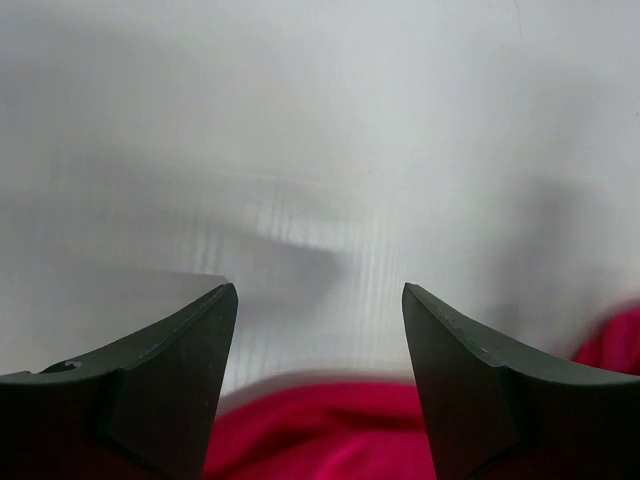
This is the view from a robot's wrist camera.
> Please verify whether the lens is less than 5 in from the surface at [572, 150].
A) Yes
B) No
B)
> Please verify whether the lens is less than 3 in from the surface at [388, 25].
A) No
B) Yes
A)
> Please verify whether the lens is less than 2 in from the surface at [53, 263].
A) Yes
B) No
B)
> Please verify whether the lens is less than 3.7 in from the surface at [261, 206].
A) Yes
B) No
B)
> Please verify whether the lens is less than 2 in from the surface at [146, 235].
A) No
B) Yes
A)
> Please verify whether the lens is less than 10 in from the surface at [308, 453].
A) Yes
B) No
A)
